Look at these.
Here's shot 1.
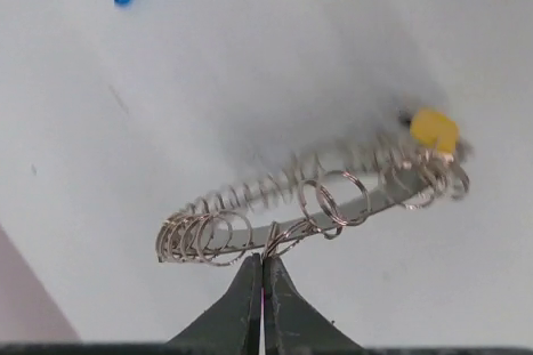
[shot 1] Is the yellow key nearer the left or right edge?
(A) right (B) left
A

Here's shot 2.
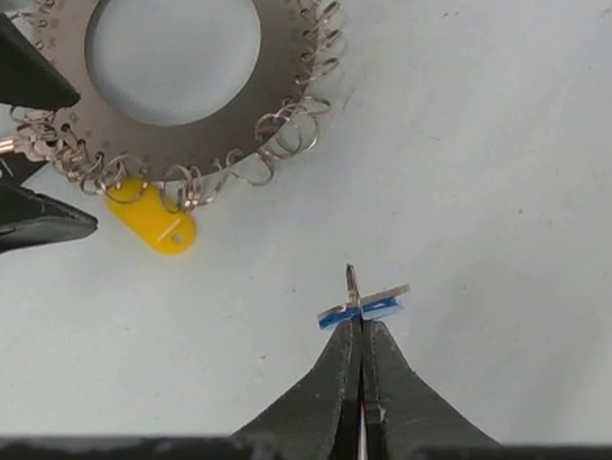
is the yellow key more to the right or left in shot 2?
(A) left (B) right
A

